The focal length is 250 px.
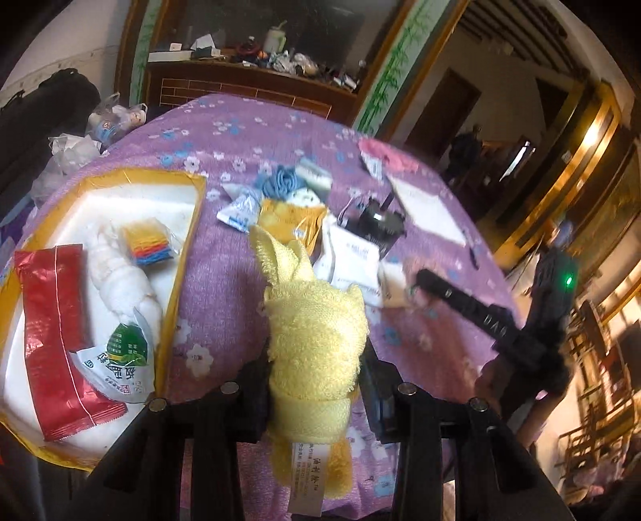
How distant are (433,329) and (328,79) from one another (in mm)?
1328

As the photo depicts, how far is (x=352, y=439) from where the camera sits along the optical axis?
0.544ft

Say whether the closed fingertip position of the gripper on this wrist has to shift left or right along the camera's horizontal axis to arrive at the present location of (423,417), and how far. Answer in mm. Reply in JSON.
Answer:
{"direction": "right", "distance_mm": 33}

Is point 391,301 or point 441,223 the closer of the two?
point 391,301

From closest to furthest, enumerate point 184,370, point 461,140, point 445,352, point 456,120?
1. point 184,370
2. point 445,352
3. point 461,140
4. point 456,120

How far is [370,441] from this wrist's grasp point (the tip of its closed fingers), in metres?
0.117

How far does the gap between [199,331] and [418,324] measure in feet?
0.796

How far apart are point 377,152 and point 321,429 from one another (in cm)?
68.9

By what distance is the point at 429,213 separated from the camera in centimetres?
50.5

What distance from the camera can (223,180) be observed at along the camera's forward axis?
0.328 meters

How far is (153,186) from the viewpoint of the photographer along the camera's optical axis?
0.780 feet

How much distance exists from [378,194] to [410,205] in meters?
0.078

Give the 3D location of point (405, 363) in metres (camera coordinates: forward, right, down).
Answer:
(0.238, 0.095, 0.092)

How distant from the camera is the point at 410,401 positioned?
0.070 meters

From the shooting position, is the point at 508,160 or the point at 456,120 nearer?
the point at 508,160

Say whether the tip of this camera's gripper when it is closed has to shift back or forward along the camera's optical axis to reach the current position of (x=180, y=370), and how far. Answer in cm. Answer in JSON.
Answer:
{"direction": "forward", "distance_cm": 3.0}

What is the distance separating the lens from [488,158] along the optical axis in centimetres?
254.2

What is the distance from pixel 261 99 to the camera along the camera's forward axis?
1004mm

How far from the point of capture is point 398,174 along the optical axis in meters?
0.598

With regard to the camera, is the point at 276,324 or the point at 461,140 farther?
the point at 461,140

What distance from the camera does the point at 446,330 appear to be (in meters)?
0.292

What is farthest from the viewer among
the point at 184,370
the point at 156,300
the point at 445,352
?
the point at 445,352

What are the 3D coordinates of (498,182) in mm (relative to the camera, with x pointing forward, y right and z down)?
(2686, 2681, -1373)

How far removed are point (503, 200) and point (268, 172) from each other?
2403 millimetres

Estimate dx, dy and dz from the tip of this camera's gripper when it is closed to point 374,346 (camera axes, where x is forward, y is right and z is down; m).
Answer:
(0.110, 0.060, 0.037)

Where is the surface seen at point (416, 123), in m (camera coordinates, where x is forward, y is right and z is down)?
(3.699, 1.880, -2.881)

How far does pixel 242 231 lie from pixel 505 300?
53.3 cm
